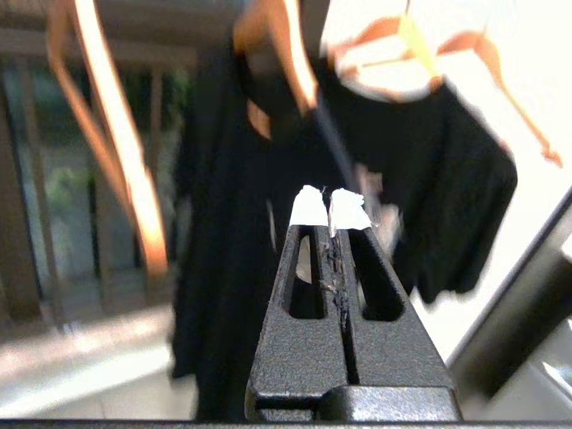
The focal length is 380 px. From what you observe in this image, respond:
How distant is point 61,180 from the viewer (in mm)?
912

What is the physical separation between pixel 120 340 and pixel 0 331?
1.038 ft

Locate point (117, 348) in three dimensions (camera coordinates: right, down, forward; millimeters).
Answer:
(-537, 426, 1232)

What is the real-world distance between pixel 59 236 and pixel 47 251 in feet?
0.18

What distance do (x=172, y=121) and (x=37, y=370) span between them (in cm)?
82.5

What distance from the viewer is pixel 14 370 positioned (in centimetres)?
108.6

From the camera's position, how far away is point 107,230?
105.8cm

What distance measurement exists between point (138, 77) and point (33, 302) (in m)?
0.67

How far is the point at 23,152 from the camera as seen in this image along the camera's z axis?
2.762 ft

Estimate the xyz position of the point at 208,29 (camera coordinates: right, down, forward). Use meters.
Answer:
(-0.177, -0.420, 0.882)

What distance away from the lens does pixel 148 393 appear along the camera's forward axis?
128.2 centimetres

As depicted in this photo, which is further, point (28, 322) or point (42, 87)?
point (28, 322)

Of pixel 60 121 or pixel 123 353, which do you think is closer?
pixel 60 121

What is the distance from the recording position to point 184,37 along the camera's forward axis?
86.8 cm

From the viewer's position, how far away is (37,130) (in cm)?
83.2

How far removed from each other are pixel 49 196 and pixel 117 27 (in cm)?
42.1

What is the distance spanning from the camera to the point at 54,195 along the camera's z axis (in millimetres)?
926

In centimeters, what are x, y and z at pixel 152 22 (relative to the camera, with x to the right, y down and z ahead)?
(-28.3, -40.6, 82.0)

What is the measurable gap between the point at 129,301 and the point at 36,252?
310 mm

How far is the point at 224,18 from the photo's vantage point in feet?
2.95
